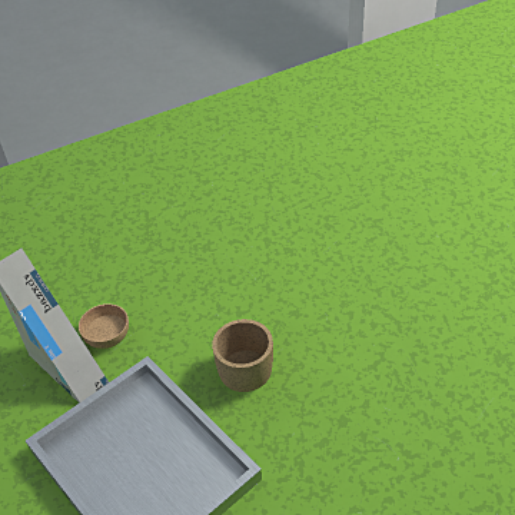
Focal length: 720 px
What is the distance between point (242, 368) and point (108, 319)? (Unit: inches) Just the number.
8.7
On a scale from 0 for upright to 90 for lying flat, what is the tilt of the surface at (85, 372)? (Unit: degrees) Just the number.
35
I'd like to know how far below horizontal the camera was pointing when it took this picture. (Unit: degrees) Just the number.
46
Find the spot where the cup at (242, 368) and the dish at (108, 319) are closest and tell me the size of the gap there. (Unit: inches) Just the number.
4.9
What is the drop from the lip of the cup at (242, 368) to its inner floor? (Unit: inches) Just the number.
2.0
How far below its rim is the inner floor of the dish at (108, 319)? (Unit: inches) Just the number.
0.7
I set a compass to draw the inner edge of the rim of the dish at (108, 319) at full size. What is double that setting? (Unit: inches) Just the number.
2.3
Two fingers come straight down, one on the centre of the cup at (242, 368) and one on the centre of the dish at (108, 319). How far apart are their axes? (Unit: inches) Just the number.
7.5
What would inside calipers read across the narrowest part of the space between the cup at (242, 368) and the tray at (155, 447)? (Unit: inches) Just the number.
1.9
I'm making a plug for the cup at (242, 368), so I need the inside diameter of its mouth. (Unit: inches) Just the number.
2.4
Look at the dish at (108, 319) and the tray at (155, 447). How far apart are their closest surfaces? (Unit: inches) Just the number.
2.1
